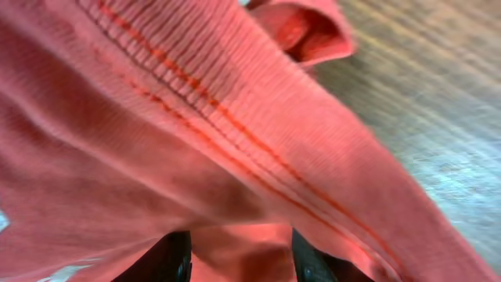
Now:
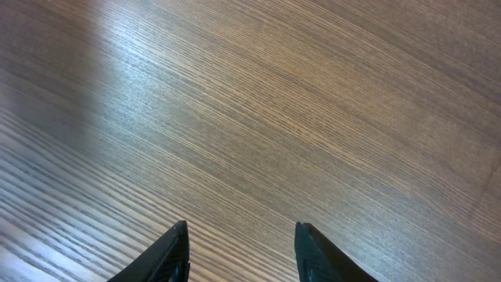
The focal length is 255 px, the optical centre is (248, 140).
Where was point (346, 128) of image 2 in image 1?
out of view
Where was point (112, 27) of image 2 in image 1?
out of view
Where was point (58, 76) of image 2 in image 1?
out of view
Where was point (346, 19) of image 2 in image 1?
out of view
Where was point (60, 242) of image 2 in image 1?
out of view
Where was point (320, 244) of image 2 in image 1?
on the gripper
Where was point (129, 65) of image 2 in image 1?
out of view
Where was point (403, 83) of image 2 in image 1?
out of view
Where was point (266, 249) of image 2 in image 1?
out of view
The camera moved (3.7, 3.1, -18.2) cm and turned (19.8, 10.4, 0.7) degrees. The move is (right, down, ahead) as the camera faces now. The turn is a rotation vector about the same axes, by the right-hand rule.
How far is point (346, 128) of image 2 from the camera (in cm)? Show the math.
In image 1: out of view, so can't triangulate
Depth by eye ≈ 28.4 cm
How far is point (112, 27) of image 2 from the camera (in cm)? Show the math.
In image 1: out of view, so can't triangulate
Depth by eye ≈ 28.3 cm
